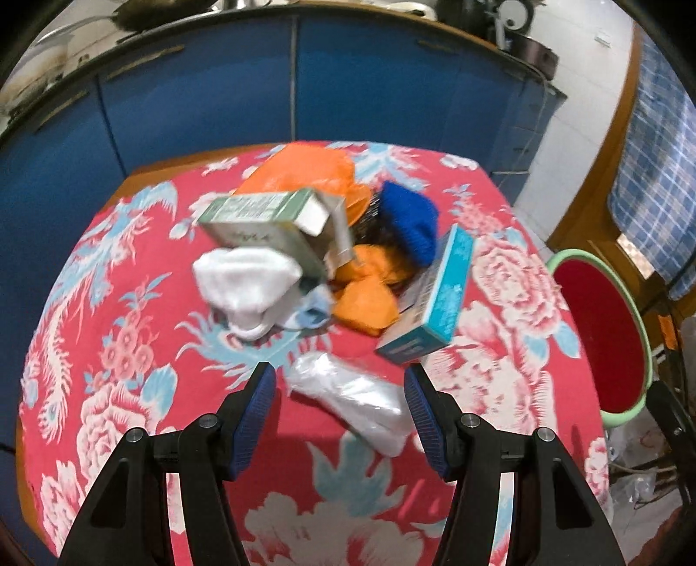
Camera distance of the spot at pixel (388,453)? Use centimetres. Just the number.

12.6

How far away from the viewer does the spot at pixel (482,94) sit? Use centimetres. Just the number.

58.1

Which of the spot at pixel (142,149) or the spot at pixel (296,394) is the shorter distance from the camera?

spot at pixel (296,394)

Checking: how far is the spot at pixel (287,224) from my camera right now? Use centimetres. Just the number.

12.6

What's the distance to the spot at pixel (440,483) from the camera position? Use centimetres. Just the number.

12.1

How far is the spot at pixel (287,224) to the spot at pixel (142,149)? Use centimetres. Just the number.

50.3

